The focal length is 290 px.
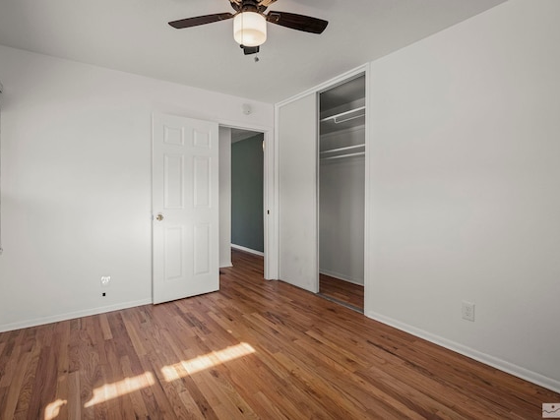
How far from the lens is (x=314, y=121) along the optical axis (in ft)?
11.7

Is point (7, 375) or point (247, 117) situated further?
point (247, 117)

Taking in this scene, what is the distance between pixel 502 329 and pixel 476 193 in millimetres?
956

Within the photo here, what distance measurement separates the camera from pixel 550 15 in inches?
69.5

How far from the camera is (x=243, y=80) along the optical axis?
3.33m

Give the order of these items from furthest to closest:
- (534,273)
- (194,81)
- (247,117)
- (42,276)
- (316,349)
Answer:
(247,117) > (194,81) > (42,276) > (316,349) > (534,273)

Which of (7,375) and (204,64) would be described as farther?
(204,64)

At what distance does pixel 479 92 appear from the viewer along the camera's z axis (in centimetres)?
209

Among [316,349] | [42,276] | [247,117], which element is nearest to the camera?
[316,349]

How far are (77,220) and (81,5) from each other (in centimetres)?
185

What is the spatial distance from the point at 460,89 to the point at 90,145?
3.36 metres

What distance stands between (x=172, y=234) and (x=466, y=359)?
3.01 metres

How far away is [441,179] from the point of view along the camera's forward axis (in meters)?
2.33

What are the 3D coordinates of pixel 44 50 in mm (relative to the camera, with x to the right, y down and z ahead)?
(-2114, -1435, 2706)

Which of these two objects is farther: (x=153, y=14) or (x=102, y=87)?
(x=102, y=87)

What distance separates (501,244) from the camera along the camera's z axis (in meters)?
1.99

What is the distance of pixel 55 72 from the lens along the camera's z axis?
283cm

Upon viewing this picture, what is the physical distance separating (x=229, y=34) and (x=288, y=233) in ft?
8.05

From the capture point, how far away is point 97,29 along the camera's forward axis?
7.71 ft

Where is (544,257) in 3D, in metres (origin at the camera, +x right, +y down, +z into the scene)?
(1.66, 0.30, 1.80)

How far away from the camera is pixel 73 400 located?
172 cm

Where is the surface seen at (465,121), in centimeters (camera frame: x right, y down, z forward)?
(139, -67, 218)

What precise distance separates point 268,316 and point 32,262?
7.32 ft
